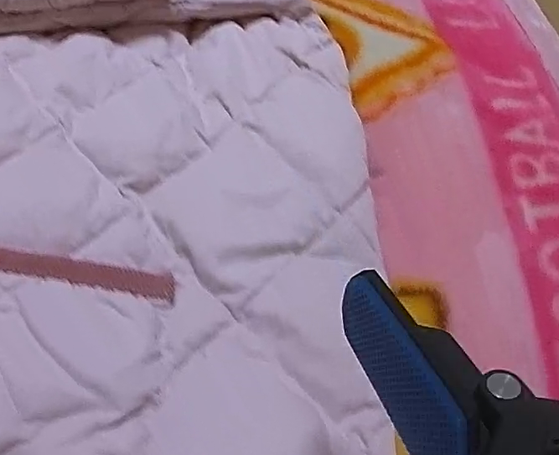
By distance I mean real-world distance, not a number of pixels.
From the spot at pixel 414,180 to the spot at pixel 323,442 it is 15.6 centimeters.
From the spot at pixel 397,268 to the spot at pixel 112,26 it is 23.2 centimeters.
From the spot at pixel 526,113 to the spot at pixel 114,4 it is 28.8 centimeters.
